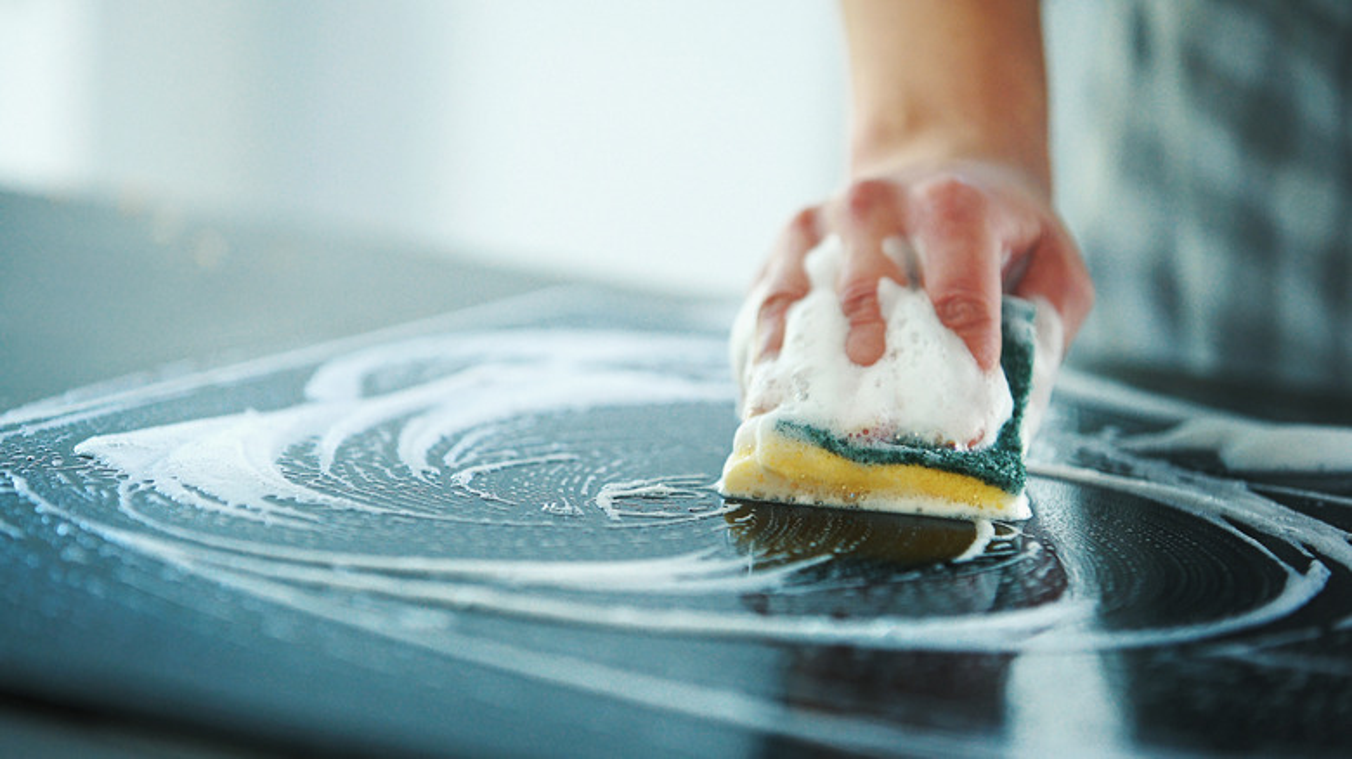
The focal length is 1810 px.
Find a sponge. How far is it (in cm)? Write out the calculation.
Pixel: (886, 439)
Opposite edges: (737, 432), (1035, 411)
Span in the image = √((1035 - 737)² + (432 - 411)²) = 299 px
Actual span ≈ 7.8 cm
Distance = focal length · actual span / span in the image = 1810 · 7.8 / 299 = 47.2 cm
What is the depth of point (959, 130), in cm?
60.2
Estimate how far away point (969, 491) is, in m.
0.47
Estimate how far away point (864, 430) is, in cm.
47.1
